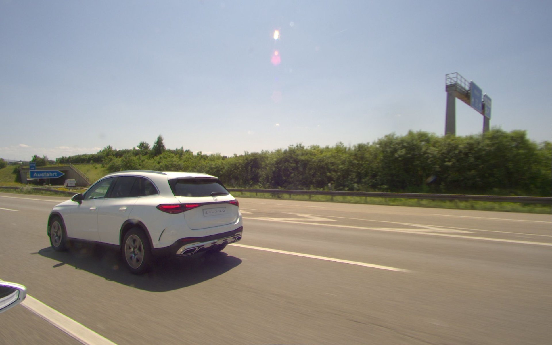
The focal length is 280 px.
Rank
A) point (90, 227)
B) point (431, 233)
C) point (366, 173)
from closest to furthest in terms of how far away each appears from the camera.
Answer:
point (90, 227) < point (431, 233) < point (366, 173)

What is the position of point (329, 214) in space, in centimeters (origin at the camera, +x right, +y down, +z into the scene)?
(240, 158, 1273)

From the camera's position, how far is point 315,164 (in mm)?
26835

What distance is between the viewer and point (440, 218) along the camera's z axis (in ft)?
37.3

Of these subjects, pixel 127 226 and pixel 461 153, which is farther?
pixel 461 153

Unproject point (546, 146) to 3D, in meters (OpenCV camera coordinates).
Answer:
(18.74, -2.06, 19.55)

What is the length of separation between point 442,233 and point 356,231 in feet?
7.88

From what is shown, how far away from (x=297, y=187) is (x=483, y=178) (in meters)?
15.2

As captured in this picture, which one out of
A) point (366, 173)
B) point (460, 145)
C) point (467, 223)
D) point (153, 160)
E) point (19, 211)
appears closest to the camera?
point (467, 223)

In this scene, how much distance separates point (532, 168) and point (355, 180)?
38.3ft

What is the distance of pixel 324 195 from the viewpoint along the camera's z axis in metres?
23.9

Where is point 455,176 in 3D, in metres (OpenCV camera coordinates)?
(13.35, -0.09, 21.04)

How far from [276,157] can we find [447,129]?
16827 mm

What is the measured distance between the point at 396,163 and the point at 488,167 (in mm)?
6631

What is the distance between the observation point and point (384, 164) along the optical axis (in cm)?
2277

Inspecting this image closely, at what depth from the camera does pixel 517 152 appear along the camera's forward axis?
667 inches

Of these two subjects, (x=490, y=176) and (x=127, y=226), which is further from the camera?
(x=490, y=176)

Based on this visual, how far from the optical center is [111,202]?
490 centimetres

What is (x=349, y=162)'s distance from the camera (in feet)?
80.7

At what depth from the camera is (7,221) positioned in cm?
1007

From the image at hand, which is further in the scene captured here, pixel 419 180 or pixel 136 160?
pixel 136 160

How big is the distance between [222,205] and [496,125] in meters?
20.8

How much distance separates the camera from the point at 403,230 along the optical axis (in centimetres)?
873
